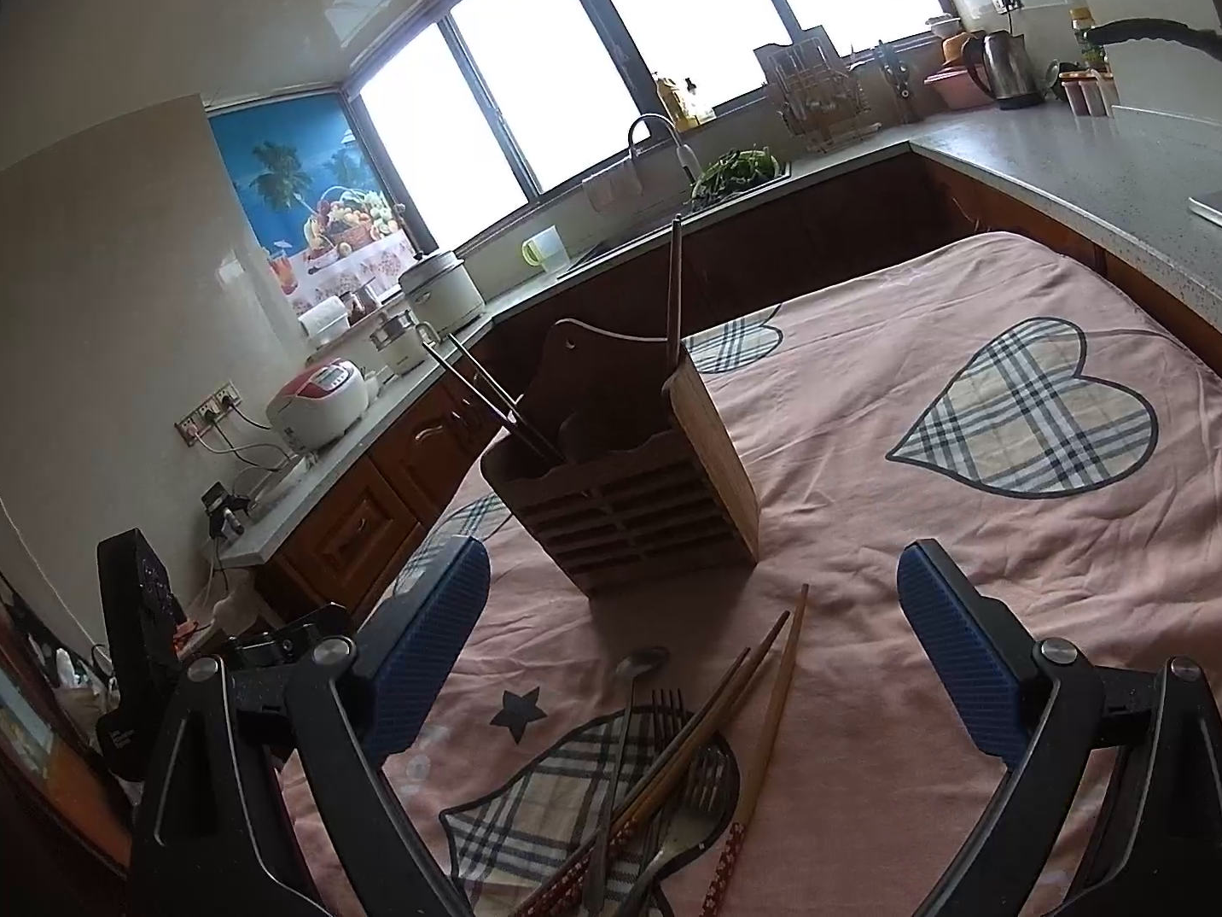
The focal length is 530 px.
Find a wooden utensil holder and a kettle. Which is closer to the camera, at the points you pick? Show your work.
Wooden utensil holder: at (652, 494), depth ≈ 32.2 cm
Kettle: at (1012, 86), depth ≈ 104.3 cm
Comparison: 32.2 < 104.3
Answer: wooden utensil holder
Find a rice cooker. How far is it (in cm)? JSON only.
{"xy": [320, 402], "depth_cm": 117.7}
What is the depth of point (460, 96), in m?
2.03
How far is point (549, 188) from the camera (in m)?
2.22
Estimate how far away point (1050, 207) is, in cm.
49.8
